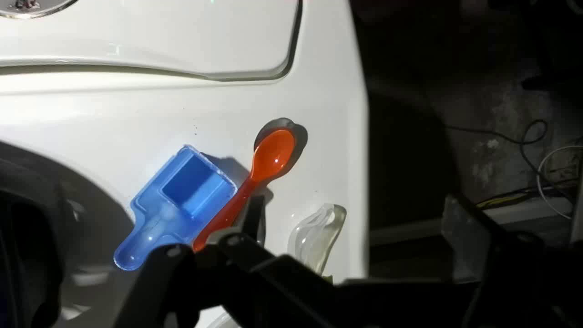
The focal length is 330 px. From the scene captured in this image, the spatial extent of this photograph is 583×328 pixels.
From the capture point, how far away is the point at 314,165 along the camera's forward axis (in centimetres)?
35.9

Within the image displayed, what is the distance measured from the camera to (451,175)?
1.377 metres

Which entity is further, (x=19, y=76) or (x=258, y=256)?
(x=19, y=76)

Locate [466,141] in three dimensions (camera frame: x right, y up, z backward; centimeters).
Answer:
(70.4, 10.1, -136.4)

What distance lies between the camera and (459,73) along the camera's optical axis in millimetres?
1317

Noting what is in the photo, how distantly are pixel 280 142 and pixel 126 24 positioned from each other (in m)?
0.200

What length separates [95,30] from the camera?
1.104ft

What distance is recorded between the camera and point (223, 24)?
35.5 centimetres

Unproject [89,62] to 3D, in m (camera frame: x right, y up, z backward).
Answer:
(-0.203, 0.103, -0.331)

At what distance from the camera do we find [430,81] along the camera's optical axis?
1304 mm

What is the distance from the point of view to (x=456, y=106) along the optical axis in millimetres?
1334

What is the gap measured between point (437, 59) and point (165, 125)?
48.74 inches

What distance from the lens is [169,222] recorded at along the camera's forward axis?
32.0 centimetres

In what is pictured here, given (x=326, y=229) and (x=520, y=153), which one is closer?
(x=326, y=229)

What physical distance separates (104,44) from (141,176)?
137mm

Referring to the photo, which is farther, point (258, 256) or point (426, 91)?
point (426, 91)

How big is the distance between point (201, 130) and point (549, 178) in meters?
1.633

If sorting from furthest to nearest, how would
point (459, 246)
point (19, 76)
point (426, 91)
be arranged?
point (426, 91) → point (19, 76) → point (459, 246)

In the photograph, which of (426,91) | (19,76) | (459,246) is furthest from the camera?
(426,91)

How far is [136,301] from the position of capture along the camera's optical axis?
0.087 metres

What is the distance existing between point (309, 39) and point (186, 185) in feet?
0.662

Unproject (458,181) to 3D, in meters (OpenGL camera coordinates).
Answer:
(0.682, -0.063, -1.387)

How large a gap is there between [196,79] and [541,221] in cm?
161.4
